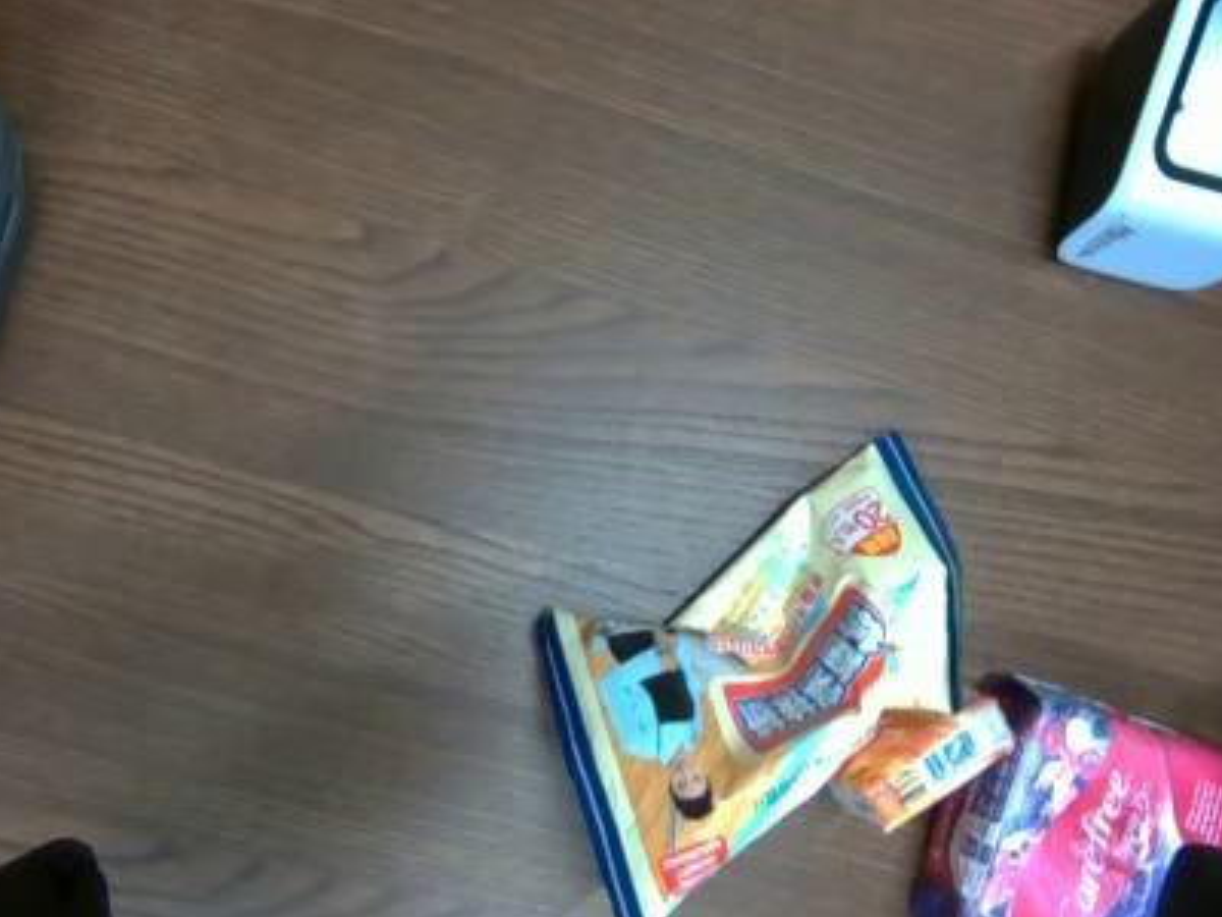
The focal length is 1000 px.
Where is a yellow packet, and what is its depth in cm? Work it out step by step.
Location: (722, 704)
Edge pixels: (575, 784), (961, 580)
Size in the image = √((961 − 575)² + (784 − 580)²) = 437 px
Physical size ≈ 19.9 cm
Depth = focal length × physical size / size in the image = 1000 × 19.9 / 437 = 45.5 cm
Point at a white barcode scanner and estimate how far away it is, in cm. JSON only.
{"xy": [1217, 74], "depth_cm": 43.3}
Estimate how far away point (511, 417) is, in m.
0.457
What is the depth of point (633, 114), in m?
0.472
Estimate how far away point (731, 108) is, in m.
0.480
